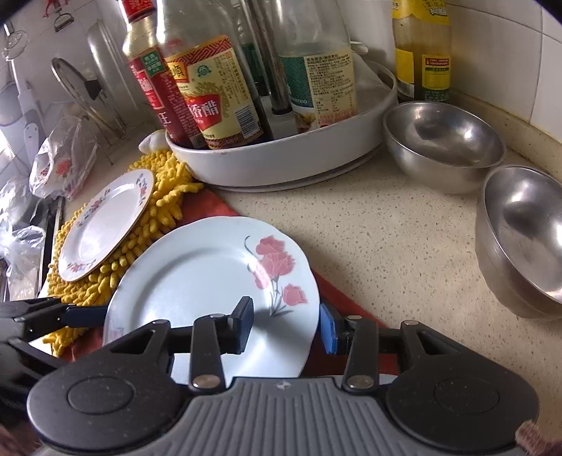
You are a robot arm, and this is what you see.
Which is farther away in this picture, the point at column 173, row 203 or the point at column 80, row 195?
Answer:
the point at column 80, row 195
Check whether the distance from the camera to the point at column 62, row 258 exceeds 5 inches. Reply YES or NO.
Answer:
YES
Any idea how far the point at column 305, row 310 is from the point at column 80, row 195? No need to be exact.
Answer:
around 21 inches
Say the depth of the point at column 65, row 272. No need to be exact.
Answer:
around 9 inches
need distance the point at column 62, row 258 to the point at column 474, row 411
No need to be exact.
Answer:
around 15 inches
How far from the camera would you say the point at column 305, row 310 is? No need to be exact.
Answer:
around 5 inches
